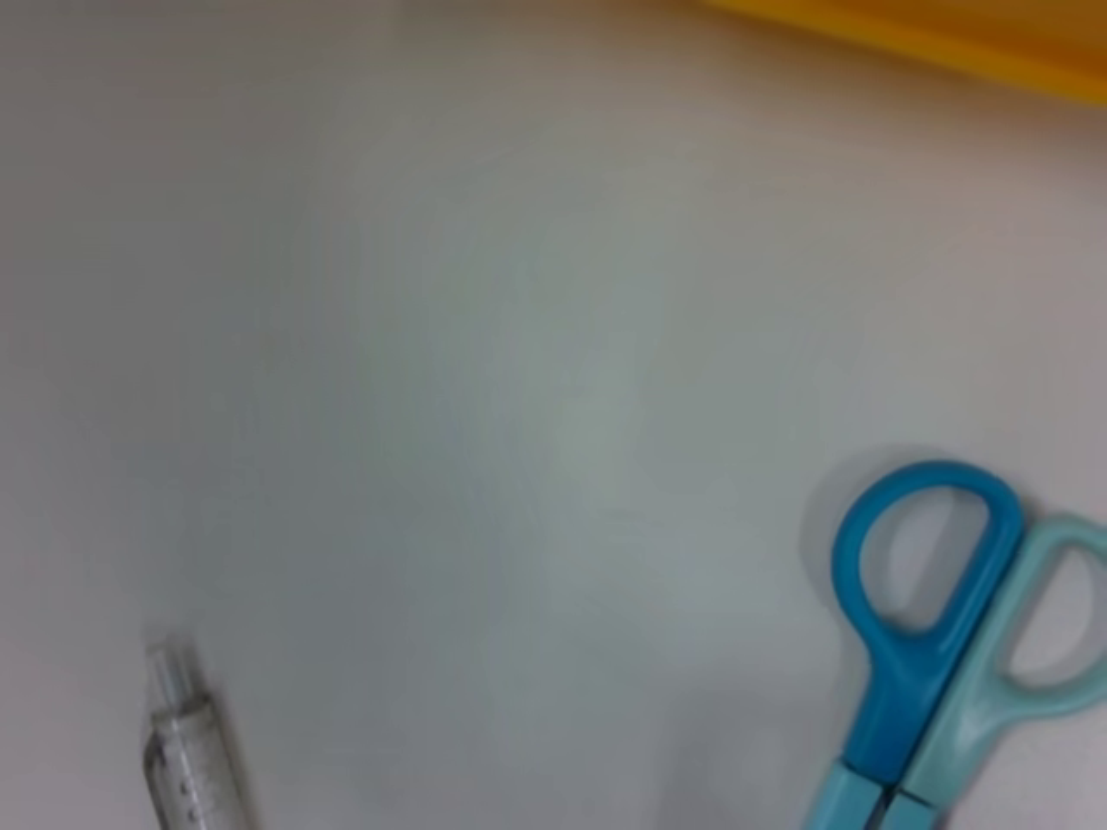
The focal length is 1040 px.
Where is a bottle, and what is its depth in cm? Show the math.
Position in the image: (185, 761)
Opposite edges: (144, 754), (222, 731)
Apparent size = √((222 - 144)² + (754 - 731)²) = 81 px
Actual size ≈ 1.5 cm
Depth = focal length × actual size / apparent size = 1040 × 1.5 / 81 = 19.3 cm
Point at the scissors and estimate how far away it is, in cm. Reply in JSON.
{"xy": [940, 701], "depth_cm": 18.0}
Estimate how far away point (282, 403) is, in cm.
19.2
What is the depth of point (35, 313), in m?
0.196
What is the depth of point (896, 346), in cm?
18.4
